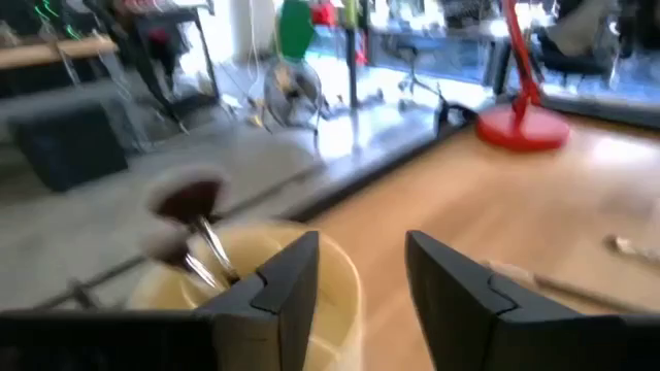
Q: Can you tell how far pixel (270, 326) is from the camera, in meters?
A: ~0.06 m
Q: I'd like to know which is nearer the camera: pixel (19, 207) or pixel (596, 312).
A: pixel (596, 312)
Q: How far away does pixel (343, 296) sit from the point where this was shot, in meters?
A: ~0.25 m
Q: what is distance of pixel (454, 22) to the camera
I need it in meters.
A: ~1.93 m
